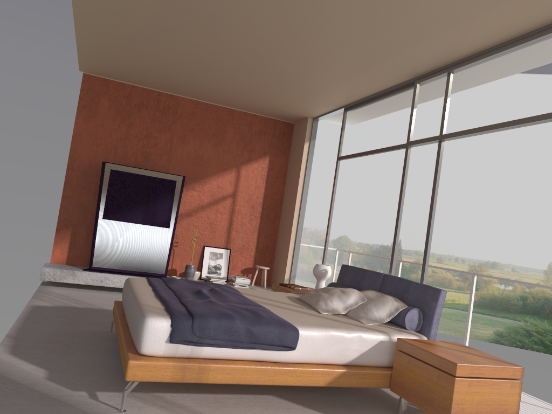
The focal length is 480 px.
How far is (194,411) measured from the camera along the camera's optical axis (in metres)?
3.04

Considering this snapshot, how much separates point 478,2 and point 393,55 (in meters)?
1.27

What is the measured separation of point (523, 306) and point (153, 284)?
21.7 meters

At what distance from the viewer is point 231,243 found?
8.00m

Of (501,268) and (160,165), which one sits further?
(501,268)

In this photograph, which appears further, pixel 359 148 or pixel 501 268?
pixel 359 148

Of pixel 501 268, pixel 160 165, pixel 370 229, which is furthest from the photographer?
pixel 370 229

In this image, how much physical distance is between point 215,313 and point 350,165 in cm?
2212

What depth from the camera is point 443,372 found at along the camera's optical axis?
3.05 meters

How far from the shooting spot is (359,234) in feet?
79.6

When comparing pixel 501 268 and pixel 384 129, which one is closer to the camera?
pixel 501 268

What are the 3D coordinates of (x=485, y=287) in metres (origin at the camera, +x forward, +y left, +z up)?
(22.20, -9.75, -3.72)

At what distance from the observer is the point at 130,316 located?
11.4 feet

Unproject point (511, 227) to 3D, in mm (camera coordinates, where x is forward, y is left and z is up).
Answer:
(22109, -10907, -960)

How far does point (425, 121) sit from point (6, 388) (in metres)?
23.4

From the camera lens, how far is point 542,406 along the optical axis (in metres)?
4.05

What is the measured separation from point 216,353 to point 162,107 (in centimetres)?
532

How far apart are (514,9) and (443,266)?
2062cm

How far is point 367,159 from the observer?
2452 cm

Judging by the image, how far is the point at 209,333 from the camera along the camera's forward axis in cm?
309

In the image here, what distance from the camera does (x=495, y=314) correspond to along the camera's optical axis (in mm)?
21969

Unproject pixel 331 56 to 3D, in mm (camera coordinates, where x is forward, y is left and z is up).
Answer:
(5149, -601, 1617)

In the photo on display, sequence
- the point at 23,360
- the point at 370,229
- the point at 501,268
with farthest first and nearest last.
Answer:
the point at 370,229, the point at 501,268, the point at 23,360
